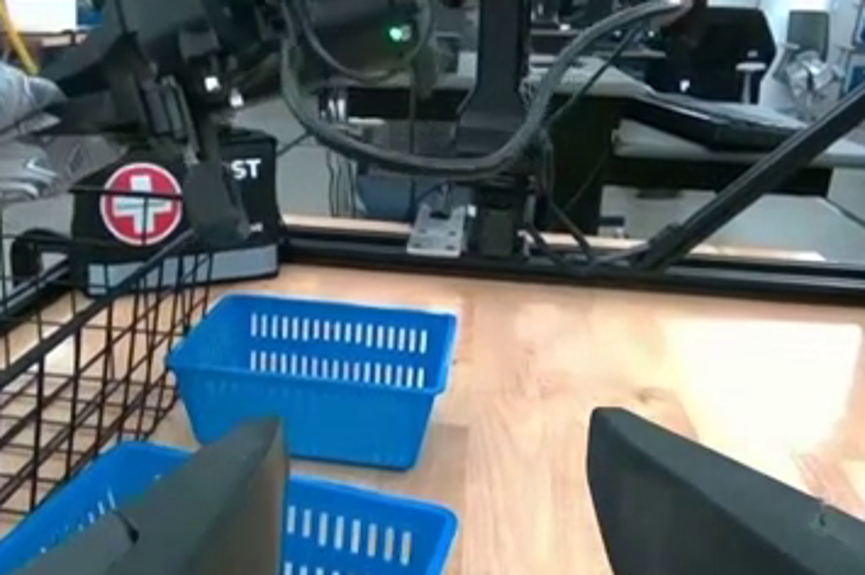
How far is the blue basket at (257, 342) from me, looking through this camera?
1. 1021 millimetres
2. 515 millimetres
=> 2
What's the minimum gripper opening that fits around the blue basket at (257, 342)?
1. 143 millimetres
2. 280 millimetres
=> 1
